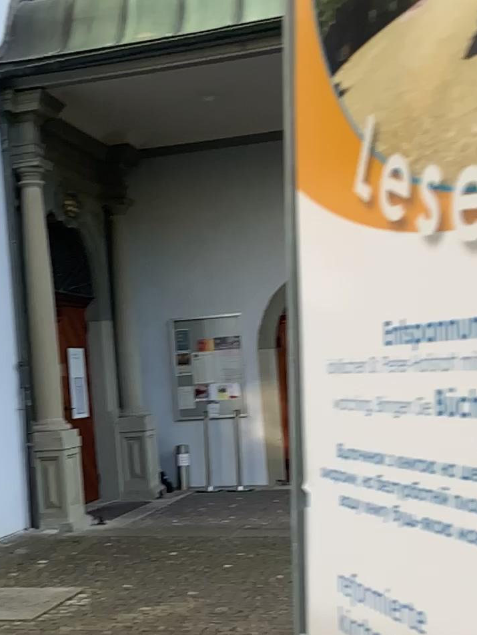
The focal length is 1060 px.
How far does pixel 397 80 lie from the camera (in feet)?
3.02

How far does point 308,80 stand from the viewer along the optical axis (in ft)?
3.65

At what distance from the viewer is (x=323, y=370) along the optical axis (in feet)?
3.46

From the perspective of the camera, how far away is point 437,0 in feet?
2.85

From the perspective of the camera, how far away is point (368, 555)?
0.98 metres

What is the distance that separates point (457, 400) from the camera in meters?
0.85

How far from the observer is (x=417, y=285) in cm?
91

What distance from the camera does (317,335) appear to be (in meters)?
1.07

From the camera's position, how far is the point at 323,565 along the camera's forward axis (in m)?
1.07
